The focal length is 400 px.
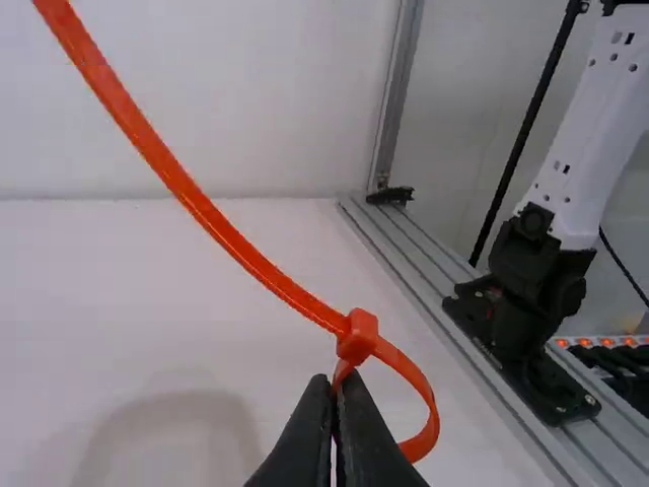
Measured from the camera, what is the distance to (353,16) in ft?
2.441

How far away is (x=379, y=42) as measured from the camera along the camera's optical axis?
0.782 metres

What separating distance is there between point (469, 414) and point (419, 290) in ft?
0.636

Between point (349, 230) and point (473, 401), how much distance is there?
16.37 inches

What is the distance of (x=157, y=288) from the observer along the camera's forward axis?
21.25 inches

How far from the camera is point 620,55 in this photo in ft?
1.014

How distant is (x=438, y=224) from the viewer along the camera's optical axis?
3.412 feet

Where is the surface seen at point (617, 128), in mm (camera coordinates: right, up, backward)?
(231, 97, -319)

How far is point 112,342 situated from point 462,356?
1.349 ft

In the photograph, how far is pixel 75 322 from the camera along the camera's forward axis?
1.520 feet

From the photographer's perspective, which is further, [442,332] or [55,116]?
[55,116]

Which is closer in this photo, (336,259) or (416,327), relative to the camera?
(416,327)

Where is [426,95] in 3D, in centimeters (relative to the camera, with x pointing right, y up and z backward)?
(20.2, 32.9, -85.7)

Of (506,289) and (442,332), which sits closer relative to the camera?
(506,289)

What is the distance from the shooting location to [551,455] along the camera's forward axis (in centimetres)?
37.3

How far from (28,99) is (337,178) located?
58.0 cm

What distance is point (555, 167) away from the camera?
0.361 m
